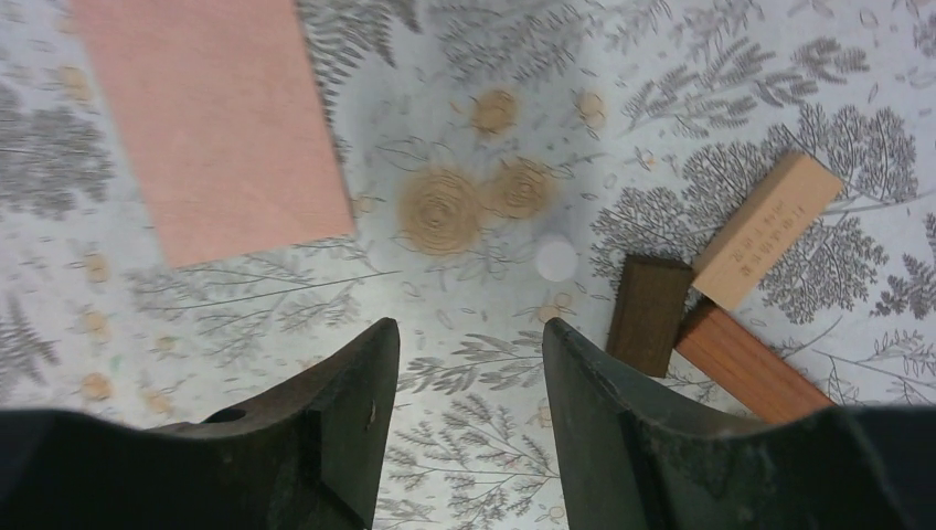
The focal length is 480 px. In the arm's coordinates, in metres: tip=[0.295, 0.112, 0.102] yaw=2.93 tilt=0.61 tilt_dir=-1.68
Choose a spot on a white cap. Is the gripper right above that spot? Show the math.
White cap: pixel (556, 258)
Where the gripper would land: (486, 253)
Gap right in the image ≈ 0.033 m
Gap up in the image ≈ 0.002 m
Image right, in the arm's axes = (cos(yaw), sin(yaw)) = (cos(2.93), sin(2.93)) = (-0.978, 0.210)
Image up, in the arm's axes = (-sin(yaw), cos(yaw)) = (-0.210, -0.978)
Move = gap right · image right + gap up · image up = 0.033 · (-0.978, 0.210) + 0.002 · (-0.210, -0.978) = (-0.033, 0.005) m
Goal = tip + move = (0.295, 0.112) + (-0.033, 0.005) = (0.262, 0.117) m
Distance to move = √((-0.033)² + 0.005²) = 0.033 m
Lined up (within 0.02 m)? 0.033 ≥ 0.02, so no
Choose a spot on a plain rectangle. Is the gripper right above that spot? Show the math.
Plain rectangle: pixel (203, 69)
Where the gripper would land: (486, 253)
Gap right in the image ≈ -0.136 m
Gap up in the image ≈ 0.091 m
Image right, in the arm's axes = (cos(yaw), sin(yaw)) = (cos(2.93), sin(2.93)) = (-0.978, 0.210)
Image up, in the arm's axes = (-sin(yaw), cos(yaw)) = (-0.210, -0.978)
Move = gap right · image right + gap up · image up = -0.136 · (-0.978, 0.210) + 0.091 · (-0.210, -0.978) = (0.114, -0.118) m
Goal = tip + move = (0.295, 0.112) + (0.114, -0.118) = (0.409, -0.006) m
Distance to move = √(0.114² + (-0.118)²) = 0.164 m
Lined up (within 0.02 m)? 0.164 ≥ 0.02, so no
